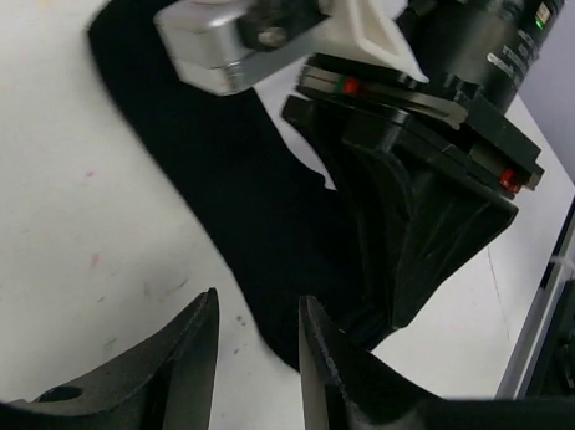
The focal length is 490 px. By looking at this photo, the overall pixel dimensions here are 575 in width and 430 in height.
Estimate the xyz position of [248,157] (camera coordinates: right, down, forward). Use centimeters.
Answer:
(-2.3, -3.3, 28.4)

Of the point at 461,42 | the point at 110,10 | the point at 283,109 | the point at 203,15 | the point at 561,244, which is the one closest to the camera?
the point at 203,15

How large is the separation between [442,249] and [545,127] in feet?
1.528

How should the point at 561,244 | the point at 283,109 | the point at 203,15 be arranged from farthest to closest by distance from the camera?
the point at 561,244, the point at 283,109, the point at 203,15

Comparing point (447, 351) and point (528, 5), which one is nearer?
point (528, 5)

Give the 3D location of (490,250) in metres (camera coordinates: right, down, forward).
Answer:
(0.174, 0.031, 0.419)

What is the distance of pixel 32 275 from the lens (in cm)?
19.8

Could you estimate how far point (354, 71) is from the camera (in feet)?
0.593

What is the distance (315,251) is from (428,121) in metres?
0.133

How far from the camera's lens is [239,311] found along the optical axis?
0.251 metres

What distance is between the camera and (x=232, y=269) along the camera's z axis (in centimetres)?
25.6

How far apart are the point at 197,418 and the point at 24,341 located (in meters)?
0.121

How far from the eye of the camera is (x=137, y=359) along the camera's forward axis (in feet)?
0.296

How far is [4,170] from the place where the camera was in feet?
0.676

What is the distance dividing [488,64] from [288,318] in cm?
15.4

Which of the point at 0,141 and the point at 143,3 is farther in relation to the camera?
the point at 143,3

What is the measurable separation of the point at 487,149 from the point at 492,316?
23.5 centimetres

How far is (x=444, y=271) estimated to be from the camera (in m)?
0.233

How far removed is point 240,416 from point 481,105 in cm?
17.3

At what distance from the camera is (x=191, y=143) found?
0.863 ft

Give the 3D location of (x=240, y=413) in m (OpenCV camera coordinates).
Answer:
(-0.023, 0.097, 0.231)

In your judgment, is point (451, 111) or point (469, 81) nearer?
point (451, 111)

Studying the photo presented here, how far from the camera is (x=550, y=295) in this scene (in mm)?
451
